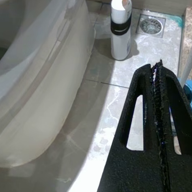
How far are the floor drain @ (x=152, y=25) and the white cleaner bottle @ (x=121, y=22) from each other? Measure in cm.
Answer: approx. 27.1 cm
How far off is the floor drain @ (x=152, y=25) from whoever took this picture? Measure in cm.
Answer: approx. 96.5 cm
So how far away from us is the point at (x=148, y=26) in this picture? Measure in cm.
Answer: approx. 96.6 cm
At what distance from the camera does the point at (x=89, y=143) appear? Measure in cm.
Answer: approx. 76.2 cm
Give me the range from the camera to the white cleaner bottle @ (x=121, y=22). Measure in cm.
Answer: approx. 74.1 cm
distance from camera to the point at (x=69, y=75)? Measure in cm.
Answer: approx. 76.0 cm
